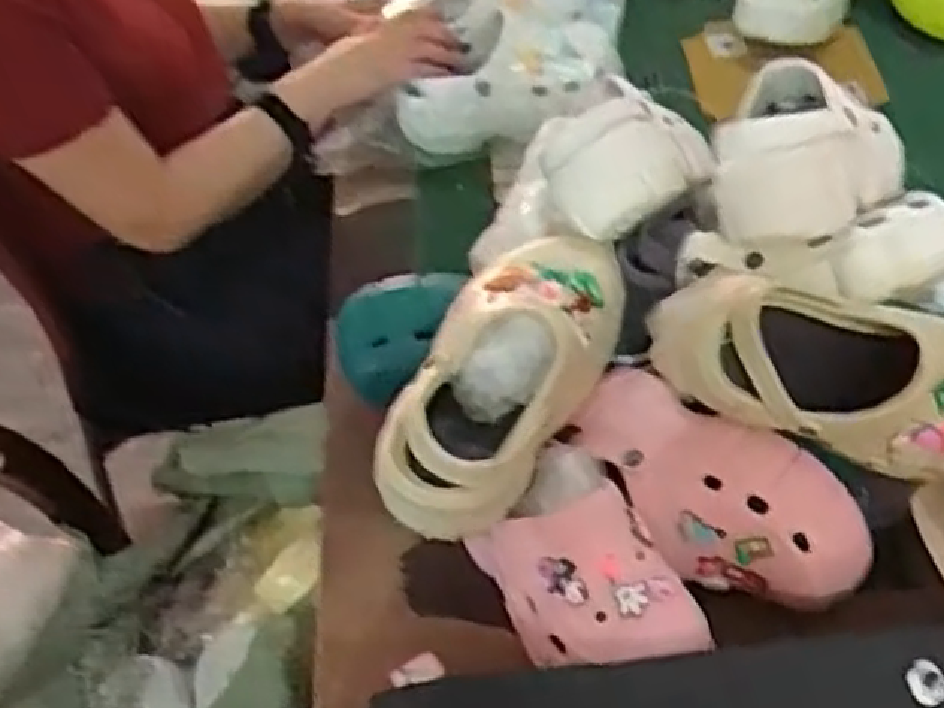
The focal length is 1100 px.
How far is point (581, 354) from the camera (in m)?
0.76
